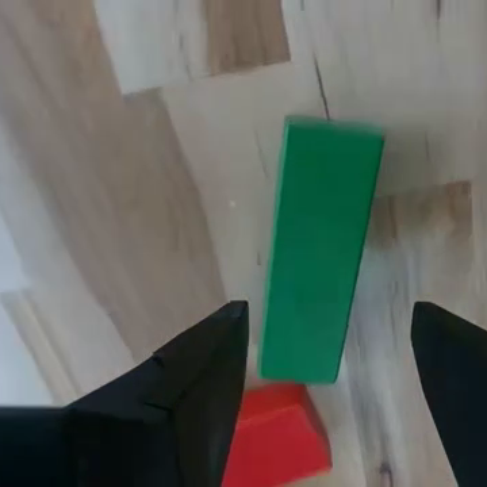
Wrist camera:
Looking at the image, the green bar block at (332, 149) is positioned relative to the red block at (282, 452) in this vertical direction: up.
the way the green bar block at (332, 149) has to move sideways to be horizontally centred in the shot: left.
